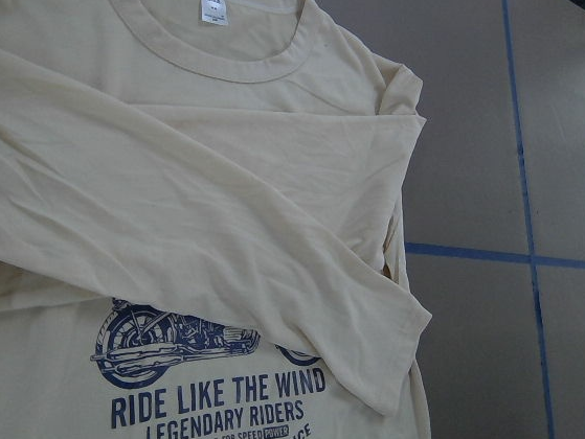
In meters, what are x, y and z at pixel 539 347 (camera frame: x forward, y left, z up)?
(0.534, -0.267, -0.139)

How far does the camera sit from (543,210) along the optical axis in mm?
588

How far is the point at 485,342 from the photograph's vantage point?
1.596ft

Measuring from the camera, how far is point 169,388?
12.08 inches

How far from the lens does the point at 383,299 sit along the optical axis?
0.403m

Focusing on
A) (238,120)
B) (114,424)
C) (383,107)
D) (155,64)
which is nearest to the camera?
(114,424)

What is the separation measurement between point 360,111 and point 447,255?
16.4 centimetres

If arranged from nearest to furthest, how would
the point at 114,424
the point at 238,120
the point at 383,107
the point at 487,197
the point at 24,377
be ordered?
the point at 24,377, the point at 114,424, the point at 238,120, the point at 383,107, the point at 487,197

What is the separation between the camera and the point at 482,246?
51.0 centimetres

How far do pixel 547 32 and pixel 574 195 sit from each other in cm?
23.2

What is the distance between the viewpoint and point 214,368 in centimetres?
32.6

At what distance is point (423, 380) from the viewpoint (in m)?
0.432

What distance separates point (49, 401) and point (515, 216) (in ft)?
1.605

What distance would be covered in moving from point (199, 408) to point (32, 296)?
12.5 cm

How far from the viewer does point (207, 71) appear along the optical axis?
1.186ft

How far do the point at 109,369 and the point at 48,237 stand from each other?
86mm

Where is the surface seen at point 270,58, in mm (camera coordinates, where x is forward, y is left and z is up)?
(396, 18, 133)

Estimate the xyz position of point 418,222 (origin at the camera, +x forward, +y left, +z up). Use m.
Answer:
(0.463, -0.119, -0.002)

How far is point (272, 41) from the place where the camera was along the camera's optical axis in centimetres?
40.3

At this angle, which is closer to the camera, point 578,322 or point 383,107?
point 383,107

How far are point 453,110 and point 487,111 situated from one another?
0.200 ft

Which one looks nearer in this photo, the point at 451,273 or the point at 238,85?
the point at 238,85
